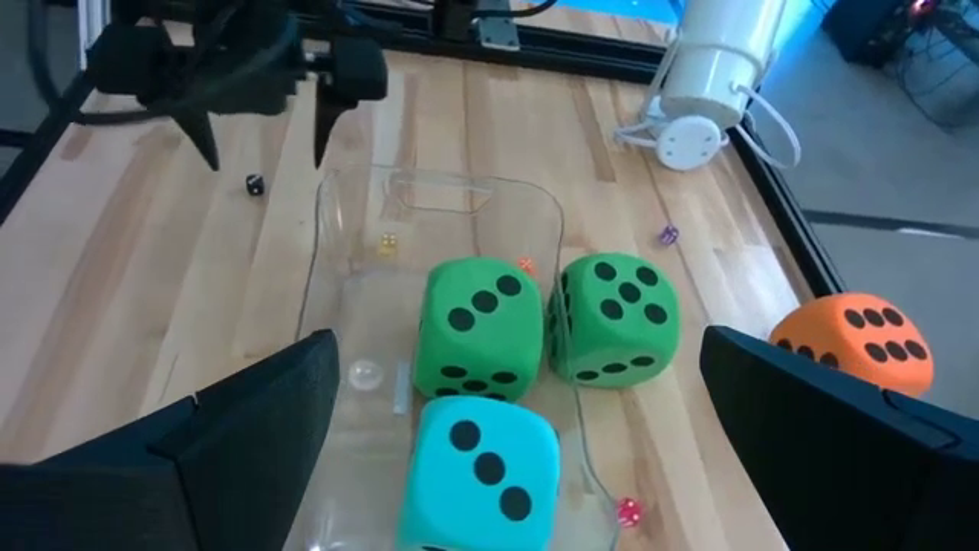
Someone faces the lens and wants the green die at x=481, y=331. Starting from the small black die at x=253, y=182, which way should they reach, their right or left?

left

Suppose the lens is sharp at the distance of the teal die at x=484, y=475. Is the small black die at x=253, y=182 blurry from being behind the focus or in front of the focus?

behind the focus

To grab the small black die at x=253, y=182 from the side while staying clear of the teal die at x=484, y=475, approach from its left or right side, camera's view?

left

If a grayscale depth render shows close things white and distant things black, which would be whiter, the small black die at x=253, y=182 or the teal die at x=484, y=475?

the teal die

